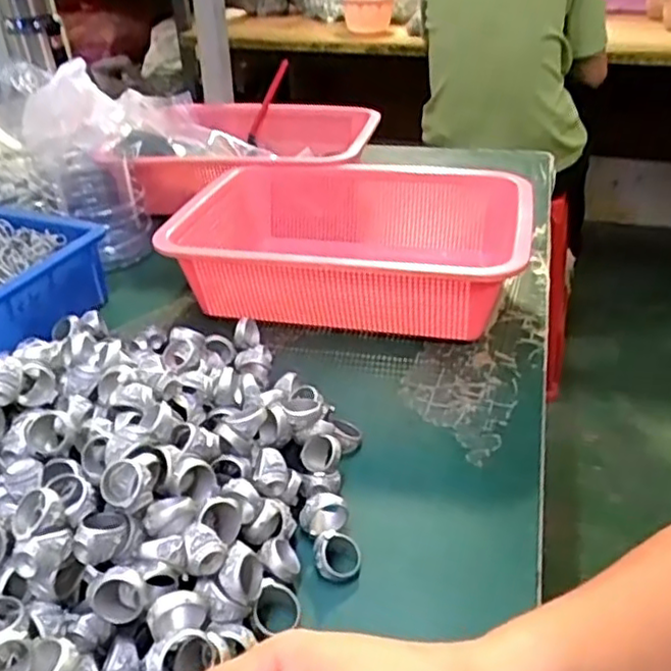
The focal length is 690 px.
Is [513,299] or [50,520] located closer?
[50,520]

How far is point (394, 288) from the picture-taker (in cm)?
51.2

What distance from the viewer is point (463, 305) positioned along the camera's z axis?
51.9 cm

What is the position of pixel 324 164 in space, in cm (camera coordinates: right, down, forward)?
(-1.1, -17.2, 69.0)

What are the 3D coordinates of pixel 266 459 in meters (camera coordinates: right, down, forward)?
(-0.039, 0.071, 0.393)

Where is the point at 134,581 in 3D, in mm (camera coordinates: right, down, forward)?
(-94, 114, 319)

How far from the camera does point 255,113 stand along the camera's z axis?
0.83m

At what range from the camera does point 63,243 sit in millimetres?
614

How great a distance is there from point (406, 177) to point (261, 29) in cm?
121.0

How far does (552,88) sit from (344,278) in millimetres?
943

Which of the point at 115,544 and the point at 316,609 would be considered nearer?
the point at 115,544

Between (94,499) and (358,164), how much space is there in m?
0.46

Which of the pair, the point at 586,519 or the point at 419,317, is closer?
the point at 419,317

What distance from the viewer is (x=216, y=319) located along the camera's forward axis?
595 millimetres

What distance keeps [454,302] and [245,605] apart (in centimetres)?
27.5

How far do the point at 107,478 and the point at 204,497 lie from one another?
5.3 cm

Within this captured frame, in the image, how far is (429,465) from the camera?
448 millimetres

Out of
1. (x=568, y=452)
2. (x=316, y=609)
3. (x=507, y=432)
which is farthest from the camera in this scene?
(x=568, y=452)

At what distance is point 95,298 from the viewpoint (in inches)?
24.23

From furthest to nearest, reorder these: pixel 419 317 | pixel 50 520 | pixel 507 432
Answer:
pixel 419 317
pixel 507 432
pixel 50 520

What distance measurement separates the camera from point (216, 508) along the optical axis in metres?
0.37

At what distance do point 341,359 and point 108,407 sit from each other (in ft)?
0.68

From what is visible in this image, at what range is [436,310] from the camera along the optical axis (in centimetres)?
52.7
